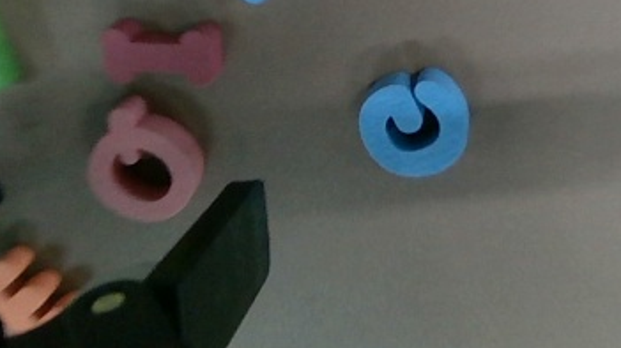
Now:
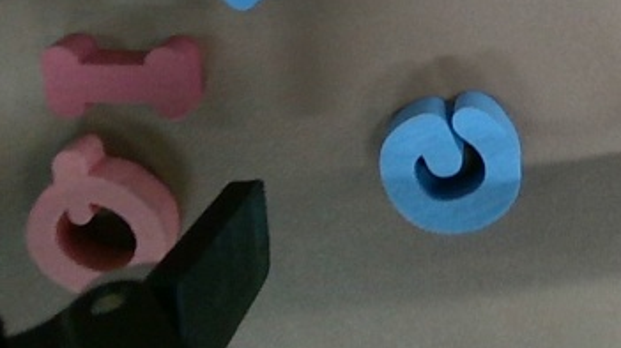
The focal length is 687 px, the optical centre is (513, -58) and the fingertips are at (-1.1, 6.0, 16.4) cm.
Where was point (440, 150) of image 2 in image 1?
[405, 113]
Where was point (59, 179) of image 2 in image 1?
[113, 129]
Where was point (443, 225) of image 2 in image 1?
[408, 170]
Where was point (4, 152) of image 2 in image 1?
[70, 108]
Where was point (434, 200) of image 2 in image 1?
[401, 151]
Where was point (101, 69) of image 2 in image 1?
[146, 47]
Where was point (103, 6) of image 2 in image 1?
out of view
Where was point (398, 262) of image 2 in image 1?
[377, 197]
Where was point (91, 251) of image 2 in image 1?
[137, 185]
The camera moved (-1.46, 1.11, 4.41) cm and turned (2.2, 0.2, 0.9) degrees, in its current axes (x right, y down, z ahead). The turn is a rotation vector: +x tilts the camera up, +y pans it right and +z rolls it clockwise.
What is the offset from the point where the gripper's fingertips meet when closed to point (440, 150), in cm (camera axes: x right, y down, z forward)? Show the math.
In image 1: (405, 113)
Lens distortion: small
Corrected for the turn = (405, 113) rotated by (-2.2, -0.2, -0.9) degrees = (404, 143)
Shift in x = 404 - 440 = -36 px
Pixels from centre = 404 - 513 = -109 px
Depth = (focal length · move right - pixels from centre · move ahead) / shift = (687 · (-1.46) - (-109) · 4.41) / (-36) = (-1003.02 - (-480.69)) / (-36) = -522.33 / (-36) = 14.5 cm
Right of the camera = (x - centre x) · depth / focal length = (440 - 513) · 14.5 / 687 = -1.5 cm
Down from the camera = (y - centre y) · depth / focal length = (150 - (-58)) · 14.5 / 687 = 4.4 cm
From the fingertips = (right, down, depth) - fingertips = (-1.5, 4.4, 14.5) - (-1.1, 6.0, 16.4) = (-0.4, -1.6, -1.9) cm
Between the fingers? no
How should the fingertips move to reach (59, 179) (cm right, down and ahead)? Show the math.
In image 1: (113, 129)
Lens distortion: small
Corrected for the turn = (113, 129) rotated by (-2.2, -0.2, -0.9) degrees = (108, 164)
Shift in x = 108 - 59 = 49 px
Pixels from centre = 108 - 513 = -405 px
Depth = (focal length · move right - pixels from centre · move ahead) / shift = (687 · (-1.46) - (-405) · 4.41) / 49 = (-1003.02 - (-1786.05)) / 49 = 783.03 / 49 = 16.0 cm
Right of the camera ≈ -10.7 cm
Down from the camera ≈ 5.6 cm
From the fingertips = (right, down, depth) - fingertips = (-10.7, 5.6, 16.0) - (-1.1, 6.0, 16.4) = (-9.6, -0.4, -0.4) cm
Between the fingers? no
